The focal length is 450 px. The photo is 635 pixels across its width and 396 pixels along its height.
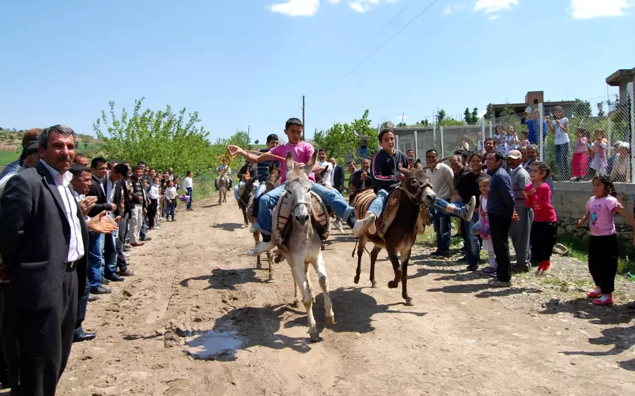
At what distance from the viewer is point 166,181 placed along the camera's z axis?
21237mm

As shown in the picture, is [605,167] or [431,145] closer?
[605,167]

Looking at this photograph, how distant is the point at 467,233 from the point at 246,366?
6.19m

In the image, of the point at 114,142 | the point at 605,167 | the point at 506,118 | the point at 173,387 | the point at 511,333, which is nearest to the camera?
the point at 173,387

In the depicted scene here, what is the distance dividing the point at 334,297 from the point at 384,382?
3.26 meters

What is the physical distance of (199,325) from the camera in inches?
271

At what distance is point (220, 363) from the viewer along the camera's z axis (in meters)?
5.50

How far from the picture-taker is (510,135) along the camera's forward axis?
46.8 ft

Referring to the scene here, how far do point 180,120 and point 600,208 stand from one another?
3407 cm

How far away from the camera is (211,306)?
25.6 feet

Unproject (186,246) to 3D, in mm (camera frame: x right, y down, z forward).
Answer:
(-4015, 1477, 13739)

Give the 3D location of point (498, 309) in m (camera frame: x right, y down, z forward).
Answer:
(2.87, 1.77, 7.08)

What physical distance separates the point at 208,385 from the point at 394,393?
80.1 inches

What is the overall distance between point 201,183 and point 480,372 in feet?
141

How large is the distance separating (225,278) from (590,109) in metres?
9.66

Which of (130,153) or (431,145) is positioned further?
(130,153)

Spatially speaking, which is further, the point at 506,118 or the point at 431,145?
the point at 431,145

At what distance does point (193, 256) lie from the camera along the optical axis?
40.1 ft

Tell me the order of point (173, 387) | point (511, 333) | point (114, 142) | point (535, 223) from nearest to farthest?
point (173, 387) < point (511, 333) < point (535, 223) < point (114, 142)

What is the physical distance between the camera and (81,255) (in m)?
3.99

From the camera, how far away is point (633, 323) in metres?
6.16

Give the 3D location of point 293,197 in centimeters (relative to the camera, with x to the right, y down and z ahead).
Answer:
(-34, -1, 626)

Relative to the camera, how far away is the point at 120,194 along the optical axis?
380 inches
